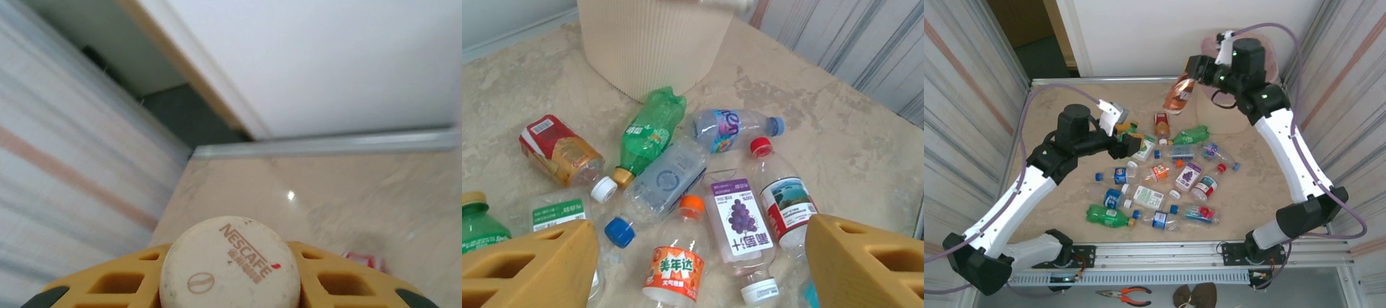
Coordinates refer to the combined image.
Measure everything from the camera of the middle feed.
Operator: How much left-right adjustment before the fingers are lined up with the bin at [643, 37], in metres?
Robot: 0.073 m to the left, more or less.
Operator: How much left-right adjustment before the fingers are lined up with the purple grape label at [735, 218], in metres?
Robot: 0.046 m to the right, more or less.
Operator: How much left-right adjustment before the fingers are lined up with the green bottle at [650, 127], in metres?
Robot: 0.065 m to the left, more or less.
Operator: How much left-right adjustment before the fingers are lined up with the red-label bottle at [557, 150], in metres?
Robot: 0.169 m to the left, more or less.
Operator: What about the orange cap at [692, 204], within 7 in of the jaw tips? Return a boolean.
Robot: False
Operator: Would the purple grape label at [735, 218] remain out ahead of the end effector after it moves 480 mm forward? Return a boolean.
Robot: False
